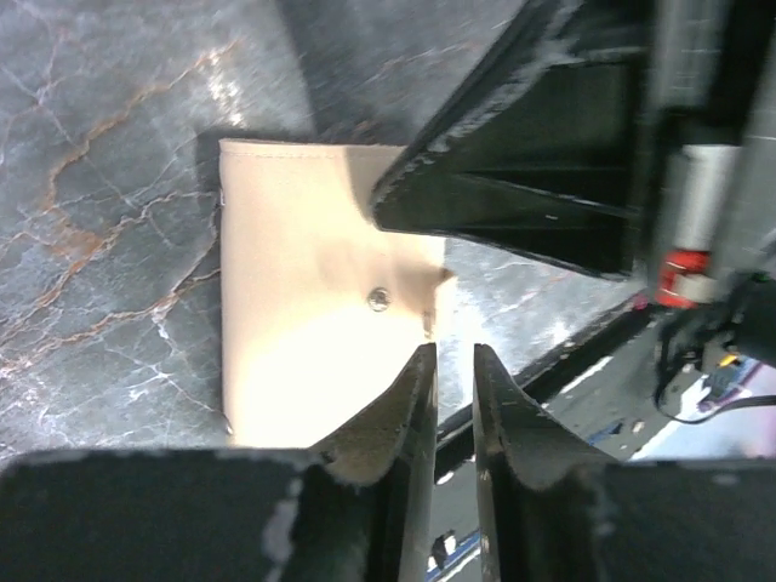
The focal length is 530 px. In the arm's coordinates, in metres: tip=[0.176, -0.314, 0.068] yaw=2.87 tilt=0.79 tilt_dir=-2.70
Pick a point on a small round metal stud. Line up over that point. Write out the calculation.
Small round metal stud: pixel (380, 298)
Where the gripper would land: (369, 302)
Offset right in the image ~ 0.004 m
Offset up in the image ~ 0.000 m
Image right, in the arm's axes = (cos(yaw), sin(yaw)) = (cos(2.87), sin(2.87)) = (-0.963, 0.268)
Image up, in the arm's axes = (-sin(yaw), cos(yaw)) = (-0.268, -0.963)
Move = offset right * image right + offset up * image up = 0.004 * (-0.963, 0.268) + 0.000 * (-0.268, -0.963) = (-0.004, 0.001) m
Target = tip + move = (0.176, -0.314) + (-0.004, 0.001) = (0.172, -0.313) m
Length of the move = sqrt((-0.004)**2 + 0.001**2) = 0.004 m
Lined up before the move (within 0.02 m)? 0.004 < 0.02, so yes
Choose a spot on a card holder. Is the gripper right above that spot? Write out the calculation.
Card holder: pixel (291, 268)
Where the gripper would land: (369, 302)
Offset right in the image ~ -0.026 m
Offset up in the image ~ 0.019 m
Image right, in the arm's axes = (cos(yaw), sin(yaw)) = (cos(2.87), sin(2.87)) = (-0.963, 0.268)
Image up, in the arm's axes = (-sin(yaw), cos(yaw)) = (-0.268, -0.963)
Move = offset right * image right + offset up * image up = -0.026 * (-0.963, 0.268) + 0.019 * (-0.268, -0.963) = (0.020, -0.025) m
Target = tip + move = (0.176, -0.314) + (0.020, -0.025) = (0.196, -0.339) m
Length of the move = sqrt(0.020**2 + (-0.025)**2) = 0.032 m
Lined up (within 0.02 m)? 0.032 >= 0.02, so no
